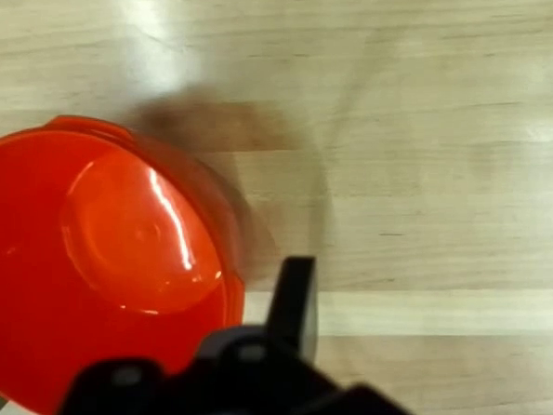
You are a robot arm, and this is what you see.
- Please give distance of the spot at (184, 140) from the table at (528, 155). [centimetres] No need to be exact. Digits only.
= 17
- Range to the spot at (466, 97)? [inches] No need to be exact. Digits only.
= 13
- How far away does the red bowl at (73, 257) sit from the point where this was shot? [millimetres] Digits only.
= 377
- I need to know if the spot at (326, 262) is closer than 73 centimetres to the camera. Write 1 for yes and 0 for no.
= 1
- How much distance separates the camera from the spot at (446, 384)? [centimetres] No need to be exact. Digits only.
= 36
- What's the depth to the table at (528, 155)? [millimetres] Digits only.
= 318
